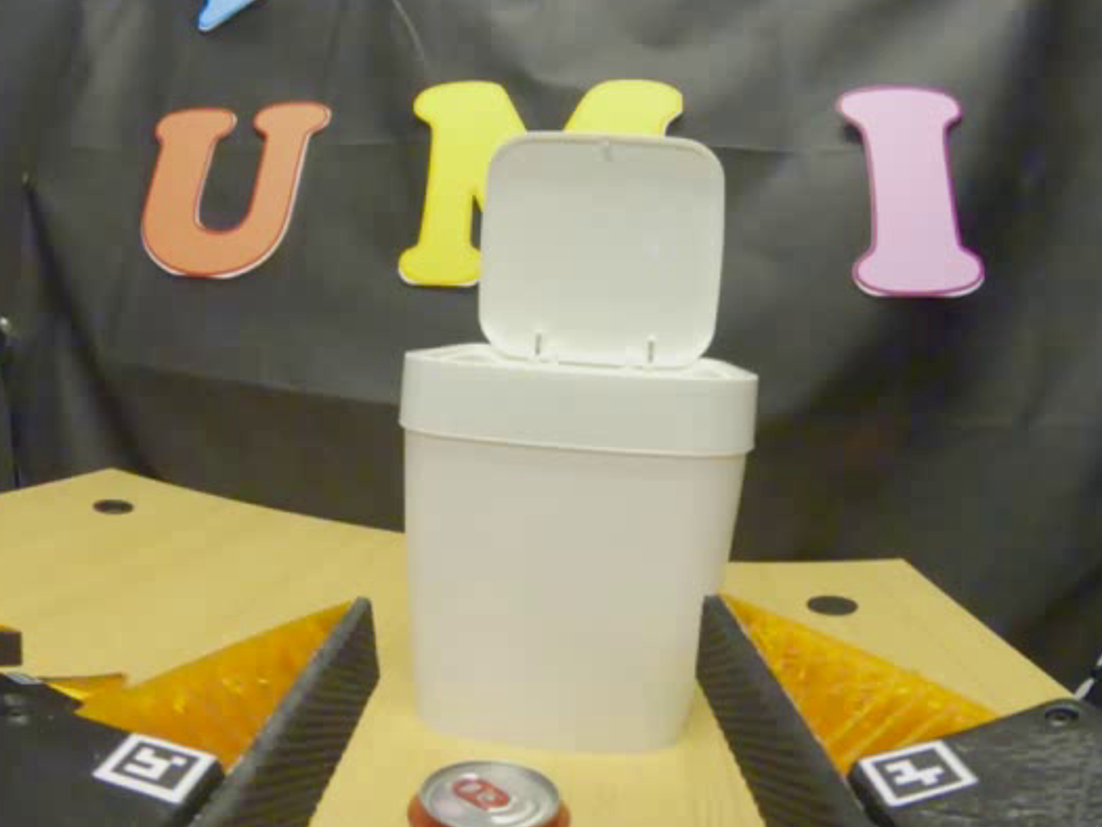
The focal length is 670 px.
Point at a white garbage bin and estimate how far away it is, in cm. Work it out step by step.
Pixel: (574, 548)
Edge pixels: (406, 442), (752, 442)
Size in the image = 752 - 406 = 346 px
Physical size ≈ 18.9 cm
Depth = focal length * physical size / size in the image = 670 * 18.9 / 346 = 36.6 cm
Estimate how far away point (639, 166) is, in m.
0.514
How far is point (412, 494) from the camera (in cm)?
36.5
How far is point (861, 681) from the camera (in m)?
0.096
